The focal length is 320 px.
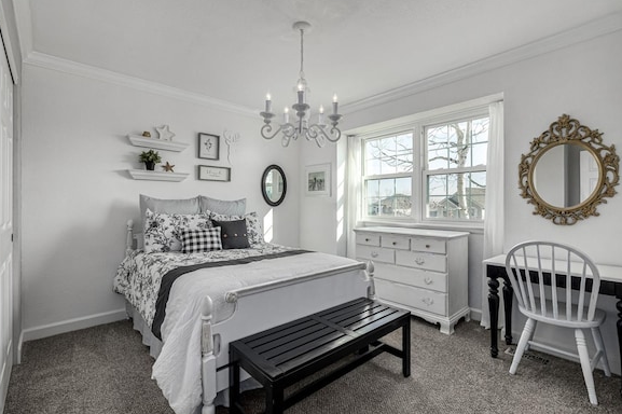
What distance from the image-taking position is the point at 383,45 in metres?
2.63

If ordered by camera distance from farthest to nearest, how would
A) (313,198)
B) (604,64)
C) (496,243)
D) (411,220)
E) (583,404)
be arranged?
(313,198), (411,220), (496,243), (604,64), (583,404)

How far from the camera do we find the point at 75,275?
306 cm

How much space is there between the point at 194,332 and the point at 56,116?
2.59m

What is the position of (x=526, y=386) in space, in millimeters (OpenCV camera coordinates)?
(1418, 1180, 2088)

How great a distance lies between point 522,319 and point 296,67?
3045 mm

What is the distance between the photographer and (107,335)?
2897 mm

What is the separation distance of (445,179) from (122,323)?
3.74 metres

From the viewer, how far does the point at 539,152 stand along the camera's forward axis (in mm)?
2652

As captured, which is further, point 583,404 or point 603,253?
point 603,253

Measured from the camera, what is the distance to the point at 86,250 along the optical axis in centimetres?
311

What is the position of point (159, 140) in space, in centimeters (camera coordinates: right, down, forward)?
(-164, -72, 344)

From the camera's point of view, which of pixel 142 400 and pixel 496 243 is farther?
pixel 496 243

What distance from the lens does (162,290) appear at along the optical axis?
7.01 ft

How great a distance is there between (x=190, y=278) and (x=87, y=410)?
36.4 inches

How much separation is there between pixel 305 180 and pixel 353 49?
242 cm

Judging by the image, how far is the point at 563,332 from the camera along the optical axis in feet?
8.23

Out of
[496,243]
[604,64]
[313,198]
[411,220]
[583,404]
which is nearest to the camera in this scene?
[583,404]

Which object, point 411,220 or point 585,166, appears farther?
point 411,220

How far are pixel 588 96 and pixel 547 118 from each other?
28cm

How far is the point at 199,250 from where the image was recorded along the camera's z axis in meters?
2.92

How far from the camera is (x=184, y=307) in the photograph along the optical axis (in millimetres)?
1857

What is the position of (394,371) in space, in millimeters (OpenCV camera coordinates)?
(592, 1172, 2273)
